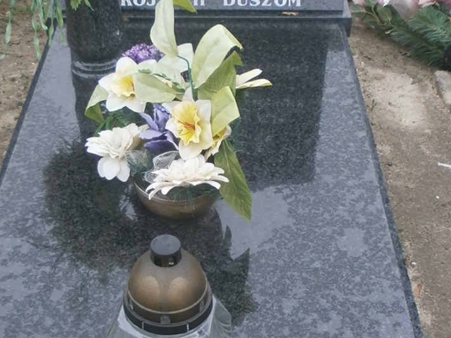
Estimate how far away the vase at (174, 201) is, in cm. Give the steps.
Endpoints: (134, 188), (218, 195)
Physical size ≈ 17.0 cm
Size in the image = √((218 - 134)² + (195 - 188)²) = 84 px
Focal length ≈ 790 px
Distance from the camera = focal length × physical size / size in the image = 790 × 17.0 / 84 = 159.9 cm
